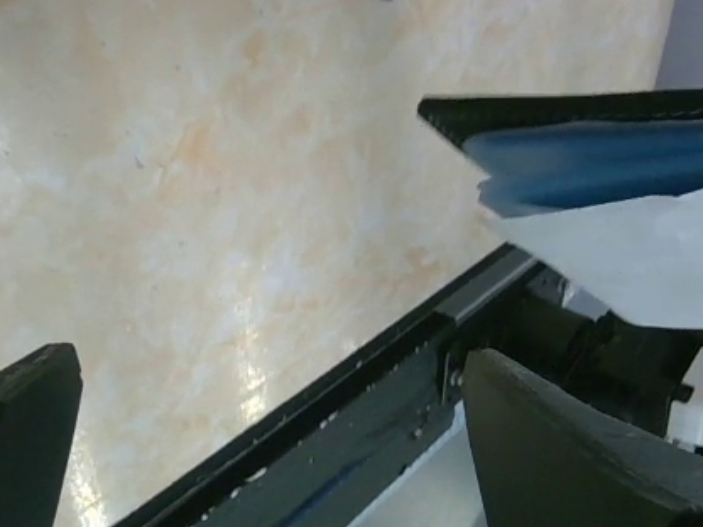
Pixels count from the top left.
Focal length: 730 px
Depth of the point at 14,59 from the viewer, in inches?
9.0

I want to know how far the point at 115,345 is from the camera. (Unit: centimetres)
30.8

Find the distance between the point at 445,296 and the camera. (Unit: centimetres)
54.6

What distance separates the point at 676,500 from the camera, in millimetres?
80

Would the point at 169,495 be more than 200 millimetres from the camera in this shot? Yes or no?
yes

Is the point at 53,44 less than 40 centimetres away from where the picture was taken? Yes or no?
yes

